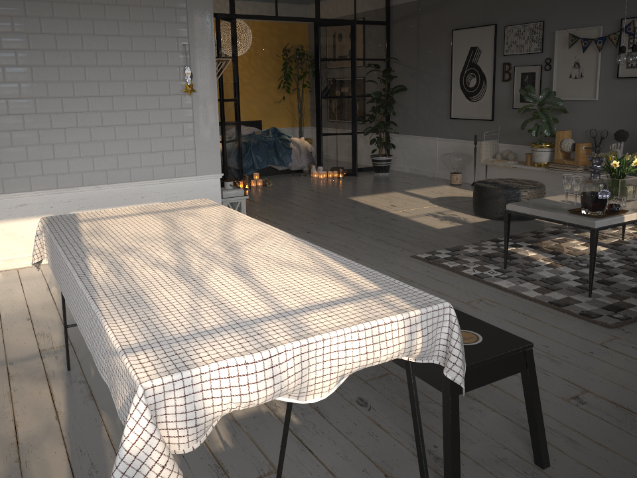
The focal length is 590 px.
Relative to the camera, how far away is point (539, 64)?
6923 millimetres

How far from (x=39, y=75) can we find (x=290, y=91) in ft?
24.4

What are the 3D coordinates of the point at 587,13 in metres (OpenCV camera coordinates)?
(2.95, -2.47, 6.28)

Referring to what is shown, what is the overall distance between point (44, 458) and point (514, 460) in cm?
174

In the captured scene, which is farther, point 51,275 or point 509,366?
point 51,275

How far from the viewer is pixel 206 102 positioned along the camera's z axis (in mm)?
5147

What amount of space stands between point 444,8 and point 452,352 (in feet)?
25.1

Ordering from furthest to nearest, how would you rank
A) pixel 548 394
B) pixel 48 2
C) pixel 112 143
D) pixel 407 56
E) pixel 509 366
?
pixel 407 56 → pixel 112 143 → pixel 48 2 → pixel 548 394 → pixel 509 366

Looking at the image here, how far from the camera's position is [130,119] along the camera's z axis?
4852 millimetres

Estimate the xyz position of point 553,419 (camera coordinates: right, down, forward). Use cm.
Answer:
(96, 73, 244)

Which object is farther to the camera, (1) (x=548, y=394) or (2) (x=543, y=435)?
(1) (x=548, y=394)

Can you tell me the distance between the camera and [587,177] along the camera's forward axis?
21.7ft

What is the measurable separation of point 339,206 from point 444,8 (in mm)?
3550

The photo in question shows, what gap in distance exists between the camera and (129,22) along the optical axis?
468cm

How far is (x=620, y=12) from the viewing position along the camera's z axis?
596 cm

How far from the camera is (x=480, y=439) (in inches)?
91.2

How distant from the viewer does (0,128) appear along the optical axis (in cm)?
440

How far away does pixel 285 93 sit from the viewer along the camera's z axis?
1145cm

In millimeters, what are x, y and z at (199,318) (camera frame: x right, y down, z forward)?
(-297, 199, 1485)

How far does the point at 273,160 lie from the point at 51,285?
17.2 ft

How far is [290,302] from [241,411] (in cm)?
115

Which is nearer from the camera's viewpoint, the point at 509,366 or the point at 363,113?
the point at 509,366

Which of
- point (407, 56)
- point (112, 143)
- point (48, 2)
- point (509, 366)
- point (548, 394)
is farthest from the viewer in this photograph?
point (407, 56)
